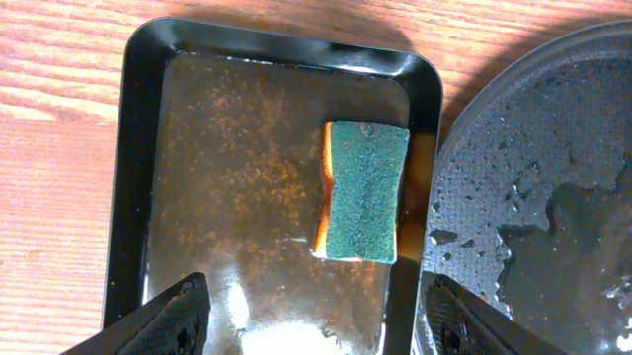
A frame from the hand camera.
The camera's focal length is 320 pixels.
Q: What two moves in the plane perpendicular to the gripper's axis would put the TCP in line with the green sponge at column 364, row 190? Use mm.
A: Right: 30 mm; down: 24 mm
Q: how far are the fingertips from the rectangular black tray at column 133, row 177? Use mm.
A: 154 mm
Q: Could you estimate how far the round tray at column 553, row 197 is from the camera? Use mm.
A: 244 mm
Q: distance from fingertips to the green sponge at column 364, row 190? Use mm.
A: 115 mm
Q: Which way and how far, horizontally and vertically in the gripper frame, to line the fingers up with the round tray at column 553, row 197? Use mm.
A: Right: 181 mm; down: 49 mm
